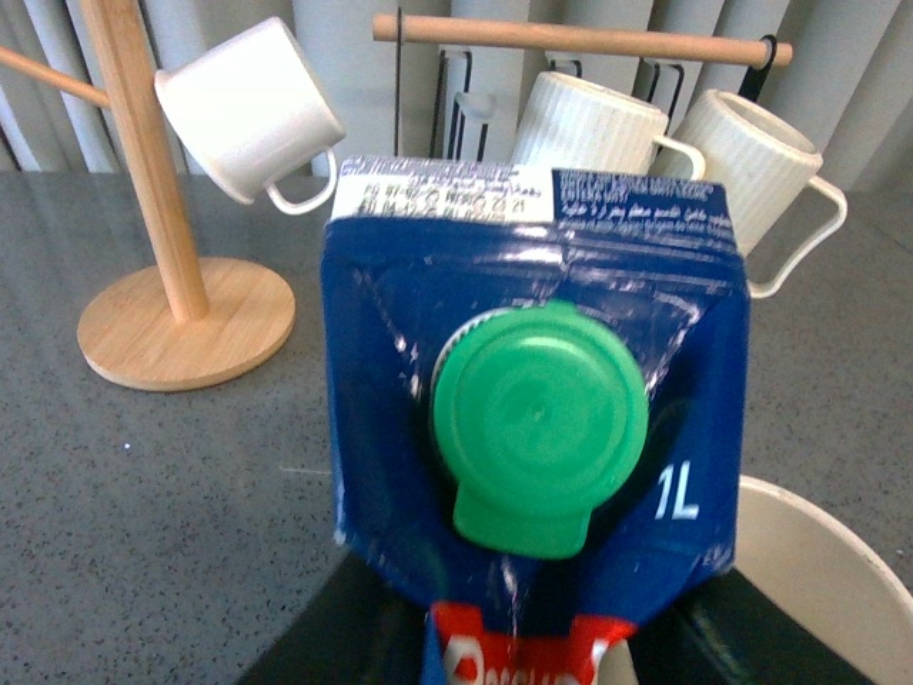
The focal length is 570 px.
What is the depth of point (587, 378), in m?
0.066
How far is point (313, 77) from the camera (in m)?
0.280
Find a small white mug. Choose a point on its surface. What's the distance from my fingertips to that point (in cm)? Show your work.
Where the fingertips would meet: pixel (506, 471), depth ≈ 10.2 cm
Small white mug: pixel (248, 110), depth ≈ 26.9 cm
Ahead = object depth - fingertip depth = 26.9 - 10.2 = 16.7 cm
Right of the fingertips ≈ -10.8 cm
Down from the fingertips ≈ -13.6 cm
Total distance = √(ahead² + right² + down²) = √(16.7² + (-10.8)² + (-13.6)²) = 24.1 cm
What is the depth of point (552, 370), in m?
0.066
